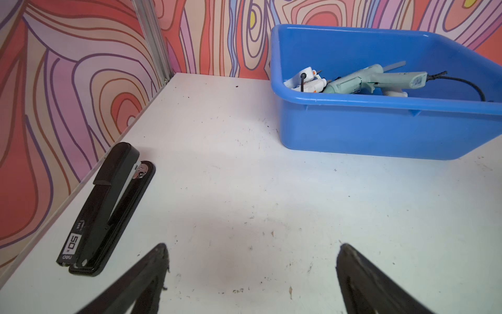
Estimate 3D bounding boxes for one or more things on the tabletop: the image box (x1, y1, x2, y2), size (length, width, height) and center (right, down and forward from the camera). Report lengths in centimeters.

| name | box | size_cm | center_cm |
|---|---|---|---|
| black stapler | [56, 142, 155, 276] | [14.7, 3.4, 6.0] | [-18.0, 5.4, 23.1] |

